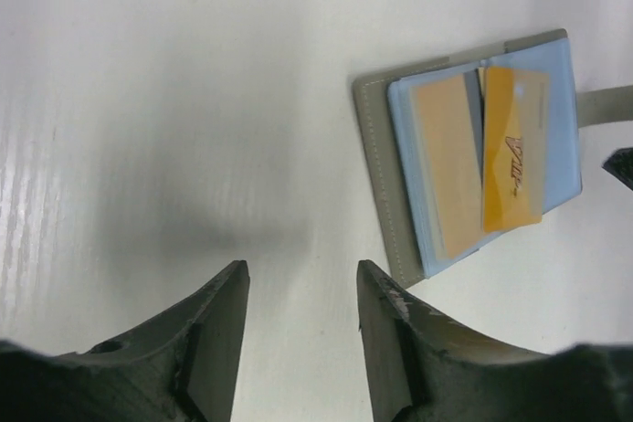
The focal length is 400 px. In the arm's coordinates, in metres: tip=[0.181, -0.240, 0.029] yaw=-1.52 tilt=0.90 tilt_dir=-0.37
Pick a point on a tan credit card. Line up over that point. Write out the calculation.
Tan credit card: pixel (517, 87)
Spot straight below the gripper: (276, 259)
Gap right in the picture ≈ 0.135 m
Gap up in the picture ≈ 0.084 m
Picture right, in the arm's axes = (cos(yaw), sin(yaw)) = (cos(-1.52), sin(-1.52)) = (0.051, -0.999)
Picture up, in the arm's axes = (-sin(yaw), cos(yaw)) = (0.999, 0.051)
Move = gap right * picture right + gap up * picture up = 0.135 * (0.051, -0.999) + 0.084 * (0.999, 0.051) = (0.091, -0.131) m
Goal = tip + move = (0.181, -0.240) + (0.091, -0.131) = (0.272, -0.371) m
Length of the move = sqrt(0.091^2 + (-0.131)^2) = 0.160 m
Lined up already (within 0.02 m)? 0.160 >= 0.02, so no
